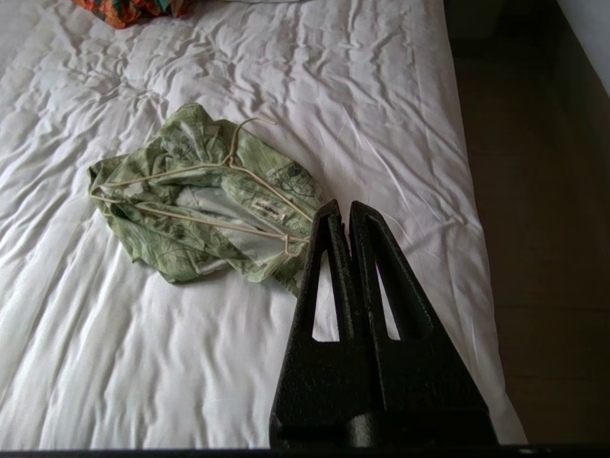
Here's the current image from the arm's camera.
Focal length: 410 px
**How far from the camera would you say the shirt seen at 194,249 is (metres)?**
Around 0.595 metres.

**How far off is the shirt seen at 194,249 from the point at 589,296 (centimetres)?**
Around 124.9 centimetres.

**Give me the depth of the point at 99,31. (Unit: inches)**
Around 38.4 inches.

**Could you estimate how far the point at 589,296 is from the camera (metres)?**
Around 1.251 metres.

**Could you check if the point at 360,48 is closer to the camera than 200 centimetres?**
Yes.

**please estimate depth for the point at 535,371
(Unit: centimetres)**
Around 113.8 centimetres.

